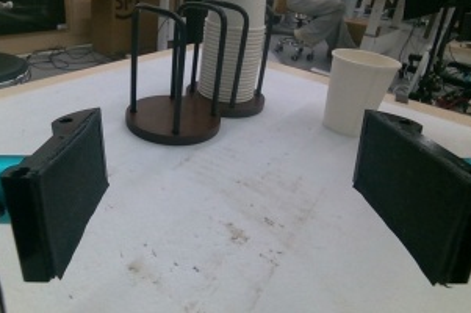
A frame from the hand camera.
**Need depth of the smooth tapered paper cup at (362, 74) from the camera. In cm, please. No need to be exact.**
Approximately 37 centimetres

